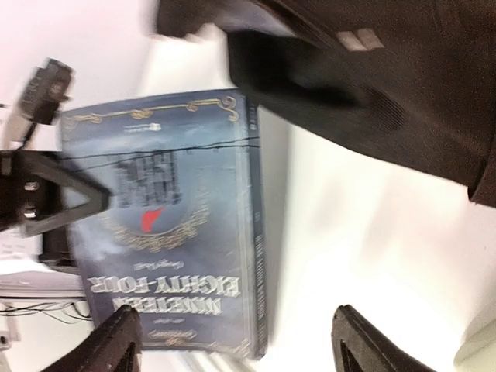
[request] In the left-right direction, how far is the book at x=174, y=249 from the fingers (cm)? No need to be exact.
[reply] 5 cm left
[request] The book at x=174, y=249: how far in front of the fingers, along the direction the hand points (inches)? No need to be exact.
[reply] approximately 3 in
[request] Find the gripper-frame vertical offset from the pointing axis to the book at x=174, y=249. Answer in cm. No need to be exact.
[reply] 4 cm down
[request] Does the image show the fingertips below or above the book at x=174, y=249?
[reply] below
